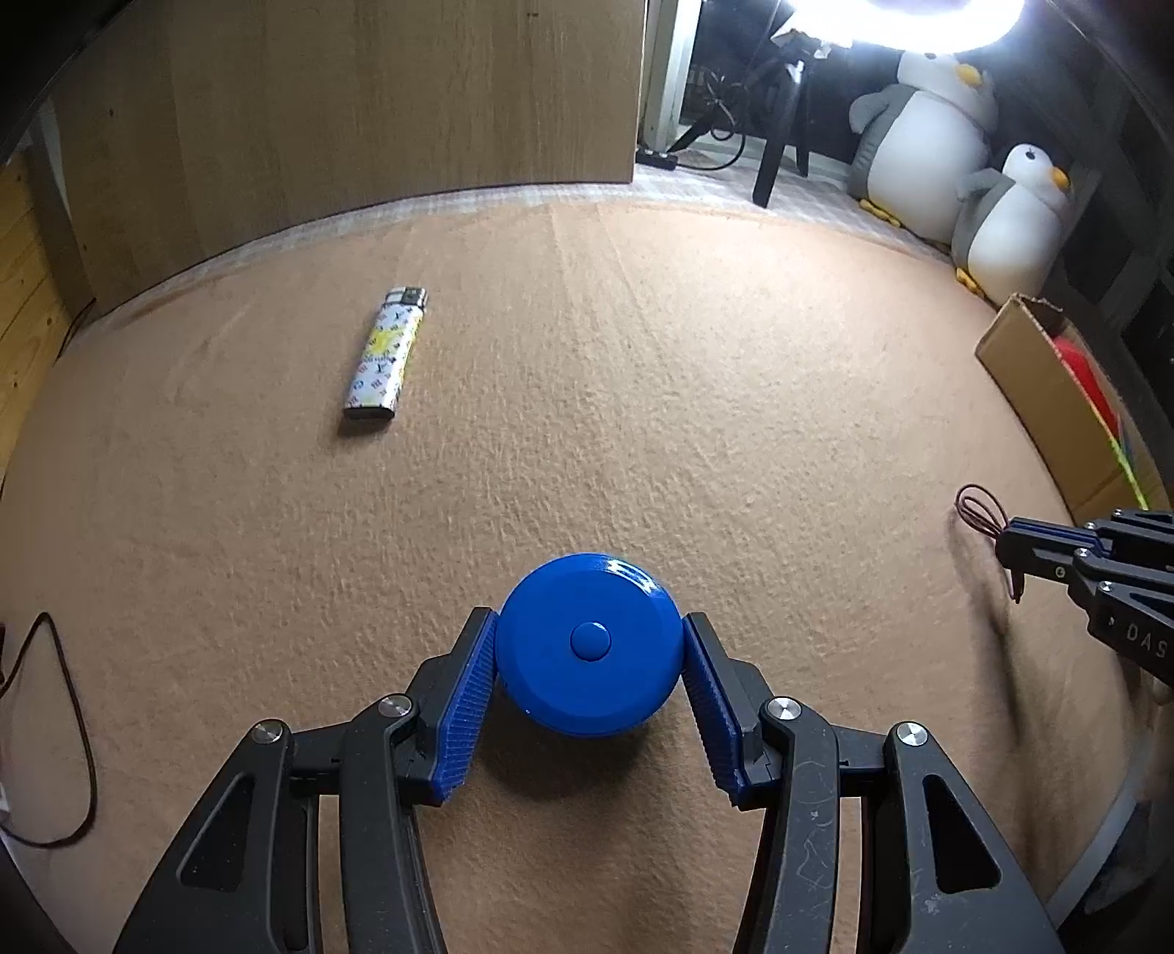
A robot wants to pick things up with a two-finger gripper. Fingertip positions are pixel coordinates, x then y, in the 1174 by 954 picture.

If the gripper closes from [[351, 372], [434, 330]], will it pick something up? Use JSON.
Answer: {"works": false, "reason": "slips"}

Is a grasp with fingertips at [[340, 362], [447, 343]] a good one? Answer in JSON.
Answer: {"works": true}

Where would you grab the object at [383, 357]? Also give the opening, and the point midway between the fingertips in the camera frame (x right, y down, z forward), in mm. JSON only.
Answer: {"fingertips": [[351, 354], [437, 347]], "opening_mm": 43, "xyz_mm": [-90, -69, 185]}

